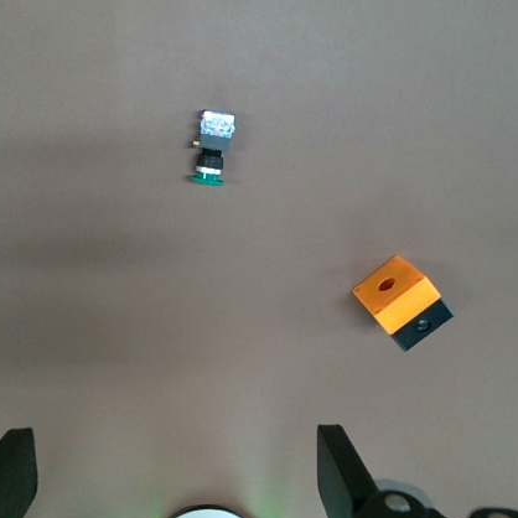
<question>gripper aperture needed for the orange-capped switch in inches? No need to be exact.</question>
<answer>3 inches.</answer>
<question>I'd like the distance from the camera to the orange-capped switch. In inches, please. No need to be exact.</question>
<answer>21 inches.</answer>
